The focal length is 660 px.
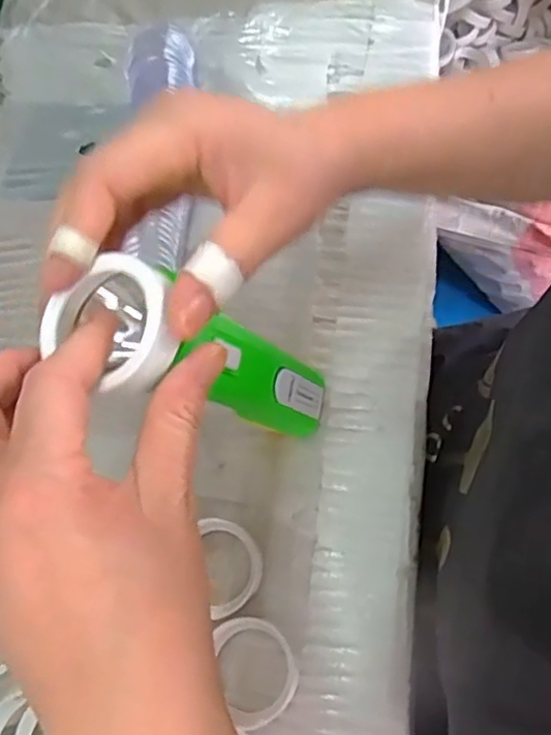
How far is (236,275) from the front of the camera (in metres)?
0.24

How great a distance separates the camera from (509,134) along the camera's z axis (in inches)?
12.30

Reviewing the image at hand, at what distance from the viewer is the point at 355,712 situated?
346 millimetres

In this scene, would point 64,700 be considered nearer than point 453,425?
Yes

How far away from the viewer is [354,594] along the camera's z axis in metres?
0.36

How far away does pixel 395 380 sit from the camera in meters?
0.39

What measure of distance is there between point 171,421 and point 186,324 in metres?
0.03

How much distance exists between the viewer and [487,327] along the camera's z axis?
0.56m

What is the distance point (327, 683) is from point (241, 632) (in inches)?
2.12

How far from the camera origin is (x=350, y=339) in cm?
39.9

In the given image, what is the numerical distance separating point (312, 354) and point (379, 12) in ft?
0.83

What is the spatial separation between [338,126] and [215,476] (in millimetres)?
213

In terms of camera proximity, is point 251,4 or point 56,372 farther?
point 251,4

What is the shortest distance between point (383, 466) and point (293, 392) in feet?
0.24

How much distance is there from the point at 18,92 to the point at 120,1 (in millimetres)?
99

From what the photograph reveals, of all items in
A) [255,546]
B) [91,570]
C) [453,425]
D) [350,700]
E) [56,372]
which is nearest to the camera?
[91,570]

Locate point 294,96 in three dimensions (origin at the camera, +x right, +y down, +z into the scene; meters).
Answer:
(0.015, -0.190, 0.459)

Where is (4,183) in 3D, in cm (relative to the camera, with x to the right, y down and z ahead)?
(-17.9, -12.4, 46.4)

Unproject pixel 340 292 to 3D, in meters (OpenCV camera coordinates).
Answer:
(0.043, -0.047, 0.410)

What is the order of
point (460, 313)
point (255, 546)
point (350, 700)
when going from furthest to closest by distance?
1. point (460, 313)
2. point (255, 546)
3. point (350, 700)

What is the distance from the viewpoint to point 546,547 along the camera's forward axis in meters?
0.21

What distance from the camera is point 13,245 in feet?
1.46

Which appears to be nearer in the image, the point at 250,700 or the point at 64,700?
the point at 64,700
